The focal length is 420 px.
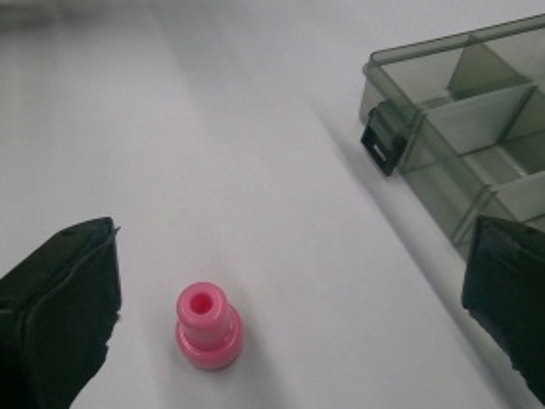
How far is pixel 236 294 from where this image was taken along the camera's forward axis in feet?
0.597

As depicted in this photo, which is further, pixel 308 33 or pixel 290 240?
pixel 308 33

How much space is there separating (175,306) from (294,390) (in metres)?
0.060

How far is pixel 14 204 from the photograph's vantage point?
20.9 centimetres

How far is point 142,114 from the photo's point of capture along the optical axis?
0.252 metres

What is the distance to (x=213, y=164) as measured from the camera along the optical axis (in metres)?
0.228

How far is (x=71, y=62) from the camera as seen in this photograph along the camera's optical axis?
0.281 meters

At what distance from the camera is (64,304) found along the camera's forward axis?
2.66 inches

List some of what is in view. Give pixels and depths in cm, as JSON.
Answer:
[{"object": "box", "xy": [463, 110], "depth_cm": 20.1}]

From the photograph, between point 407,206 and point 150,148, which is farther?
point 150,148

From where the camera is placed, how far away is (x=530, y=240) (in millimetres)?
82

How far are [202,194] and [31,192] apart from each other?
0.297ft

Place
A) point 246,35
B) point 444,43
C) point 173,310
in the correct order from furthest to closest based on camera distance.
point 246,35
point 444,43
point 173,310

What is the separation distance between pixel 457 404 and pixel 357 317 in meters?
0.047

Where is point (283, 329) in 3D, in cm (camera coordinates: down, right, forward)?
(5.2, 0.4, 17.3)

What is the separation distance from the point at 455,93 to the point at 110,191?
20.8 centimetres

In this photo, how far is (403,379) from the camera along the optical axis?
0.532 ft

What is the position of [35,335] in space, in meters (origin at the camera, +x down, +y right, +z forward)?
(0.019, -0.035, 0.060)
